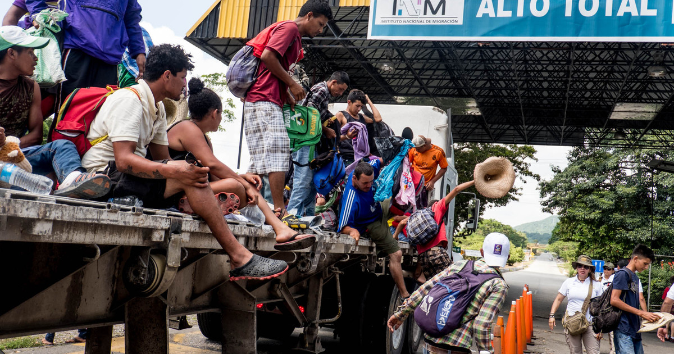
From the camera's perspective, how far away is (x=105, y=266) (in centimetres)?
280

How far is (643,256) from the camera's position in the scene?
7.14 meters

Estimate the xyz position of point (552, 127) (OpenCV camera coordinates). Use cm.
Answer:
(999, -231, 2594)

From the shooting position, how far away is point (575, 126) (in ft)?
80.7

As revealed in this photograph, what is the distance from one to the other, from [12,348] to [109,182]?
3.80 metres

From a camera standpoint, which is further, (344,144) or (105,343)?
(344,144)

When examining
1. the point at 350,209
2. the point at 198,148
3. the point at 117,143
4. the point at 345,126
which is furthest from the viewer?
the point at 345,126

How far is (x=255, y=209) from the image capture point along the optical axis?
13.3 ft

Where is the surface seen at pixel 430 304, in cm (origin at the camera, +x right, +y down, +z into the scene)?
(71, 96, 424)

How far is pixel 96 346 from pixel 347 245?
99.0 inches

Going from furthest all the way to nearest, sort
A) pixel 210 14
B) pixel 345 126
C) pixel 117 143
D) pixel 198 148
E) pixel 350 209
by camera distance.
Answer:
pixel 210 14
pixel 345 126
pixel 350 209
pixel 198 148
pixel 117 143

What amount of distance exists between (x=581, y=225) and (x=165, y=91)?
25039 mm

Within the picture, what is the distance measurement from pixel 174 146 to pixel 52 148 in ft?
2.97

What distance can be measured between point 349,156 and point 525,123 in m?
20.1

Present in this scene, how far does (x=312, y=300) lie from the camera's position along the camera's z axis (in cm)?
546

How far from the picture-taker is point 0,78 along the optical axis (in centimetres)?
343

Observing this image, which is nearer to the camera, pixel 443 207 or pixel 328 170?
pixel 328 170

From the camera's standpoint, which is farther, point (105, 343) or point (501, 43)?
point (501, 43)

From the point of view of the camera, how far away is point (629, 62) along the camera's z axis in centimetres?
1786

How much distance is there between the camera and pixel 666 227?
21.5 meters

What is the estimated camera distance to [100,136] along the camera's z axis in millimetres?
3320

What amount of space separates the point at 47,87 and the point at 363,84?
834 inches

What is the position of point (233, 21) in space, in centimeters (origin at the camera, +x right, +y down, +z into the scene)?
(-294, -443, 1593)
